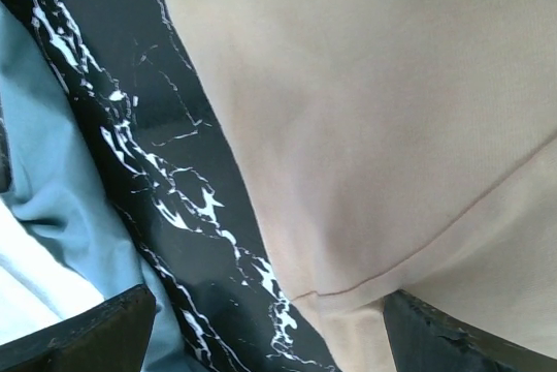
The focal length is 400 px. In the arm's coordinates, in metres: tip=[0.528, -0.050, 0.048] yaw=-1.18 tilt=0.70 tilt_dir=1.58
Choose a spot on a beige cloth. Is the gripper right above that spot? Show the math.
Beige cloth: at (413, 132)
Where the gripper would land: (302, 266)
Offset right in the image ≈ 0.031 m
Offset up in the image ≈ 0.063 m
Image right, in the arm's axes = (cos(yaw), sin(yaw)) = (cos(-1.18), sin(-1.18)) = (0.381, -0.925)
Image up, in the arm's axes = (-sin(yaw), cos(yaw)) = (0.925, 0.381)
Move = offset right * image right + offset up * image up = 0.031 * (0.381, -0.925) + 0.063 * (0.925, 0.381) = (0.070, -0.005) m
New position = tip + move = (0.528, -0.050) + (0.070, -0.005) = (0.598, -0.055) m
Distance to move = sqrt(0.070^2 + (-0.005)^2) = 0.070 m
Lined up (within 0.02 m)? 0.070 >= 0.02, so no
